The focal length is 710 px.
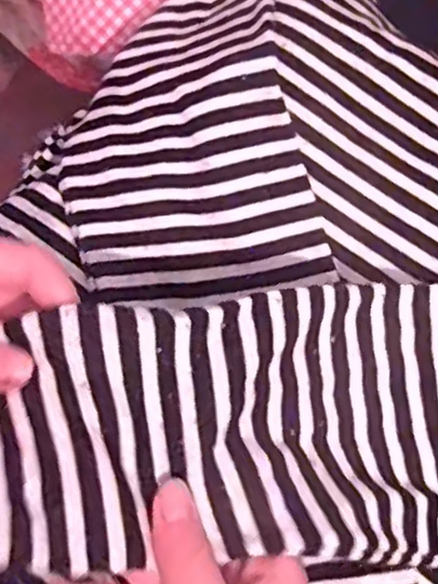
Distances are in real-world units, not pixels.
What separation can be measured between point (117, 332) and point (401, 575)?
0.569 ft

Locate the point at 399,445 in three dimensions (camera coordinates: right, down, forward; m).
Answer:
(0.084, 0.069, 0.340)

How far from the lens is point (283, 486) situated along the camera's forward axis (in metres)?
0.302

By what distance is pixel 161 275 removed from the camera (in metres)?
0.368

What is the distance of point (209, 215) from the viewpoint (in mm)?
369

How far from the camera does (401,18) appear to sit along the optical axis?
0.437 m

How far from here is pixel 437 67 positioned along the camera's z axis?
1.228ft

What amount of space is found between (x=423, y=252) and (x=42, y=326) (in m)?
0.192

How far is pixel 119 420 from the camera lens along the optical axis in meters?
0.292

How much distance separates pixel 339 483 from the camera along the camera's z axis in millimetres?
318

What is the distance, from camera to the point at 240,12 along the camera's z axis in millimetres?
382

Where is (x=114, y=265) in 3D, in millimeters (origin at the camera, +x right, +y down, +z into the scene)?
(-53, -15, 369)

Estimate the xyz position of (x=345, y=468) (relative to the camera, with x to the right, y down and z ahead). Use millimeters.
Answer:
(56, 76, 325)

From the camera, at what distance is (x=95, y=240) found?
370 millimetres

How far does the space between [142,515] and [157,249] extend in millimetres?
132

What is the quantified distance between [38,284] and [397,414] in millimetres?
174
